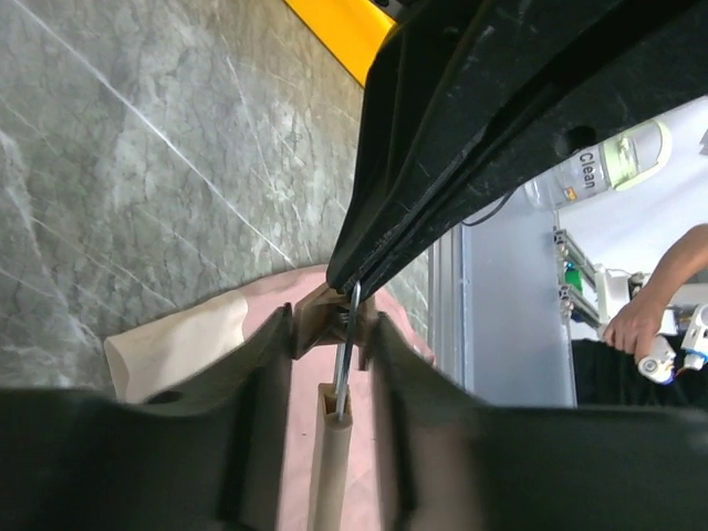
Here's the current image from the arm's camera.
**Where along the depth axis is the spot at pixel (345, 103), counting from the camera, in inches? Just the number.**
15.1

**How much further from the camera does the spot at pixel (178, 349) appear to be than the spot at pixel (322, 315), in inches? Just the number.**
3.5

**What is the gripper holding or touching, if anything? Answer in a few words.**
A small brown object with metal

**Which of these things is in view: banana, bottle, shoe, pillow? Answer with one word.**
Bottle

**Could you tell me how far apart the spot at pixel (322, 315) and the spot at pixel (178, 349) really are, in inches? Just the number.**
4.9

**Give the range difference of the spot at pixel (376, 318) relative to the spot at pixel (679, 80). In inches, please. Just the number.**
2.1

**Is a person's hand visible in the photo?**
Yes, a person's hand is visible at the right side.

